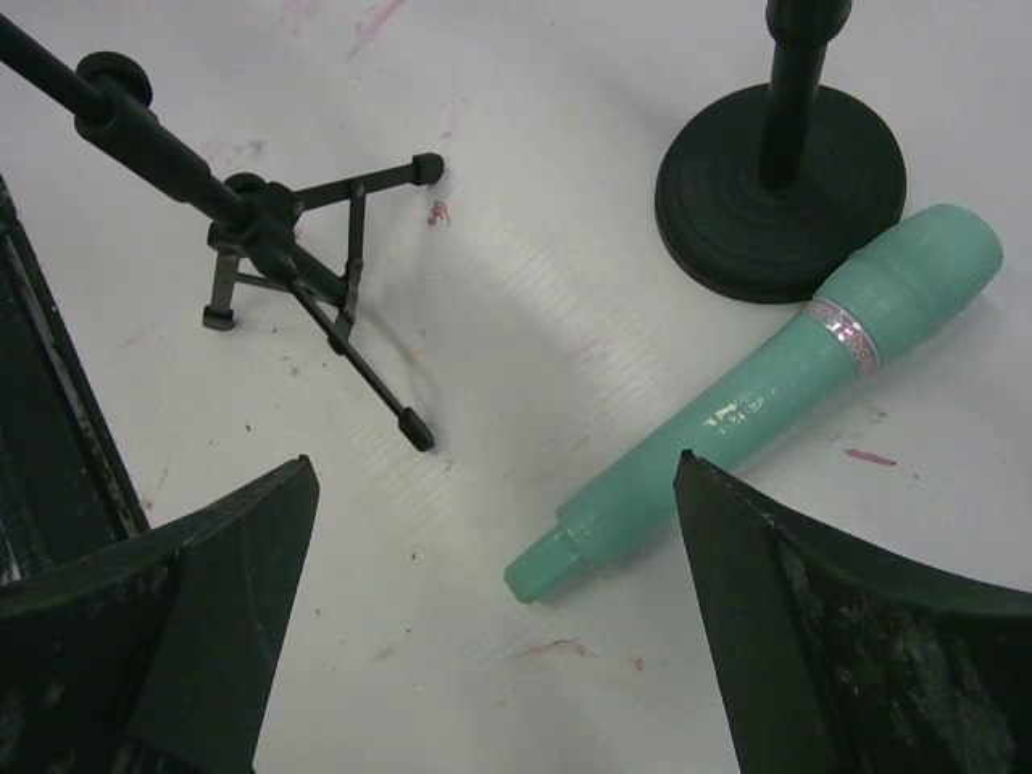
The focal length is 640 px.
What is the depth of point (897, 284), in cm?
23.6
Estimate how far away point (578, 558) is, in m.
0.258
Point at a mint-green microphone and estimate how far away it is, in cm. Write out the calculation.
Pixel: (908, 282)
Edges: (506, 568), (988, 228)
Span in pixels = √((988 - 506)² + (568 - 228)²) = 590 px
Actual span ≈ 23.0 cm
Depth = focal length × actual span / span in pixels = 640 × 23.0 / 590 = 24.9 cm
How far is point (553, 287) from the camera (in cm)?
31.9
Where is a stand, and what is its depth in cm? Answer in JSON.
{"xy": [782, 178], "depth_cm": 27.5}
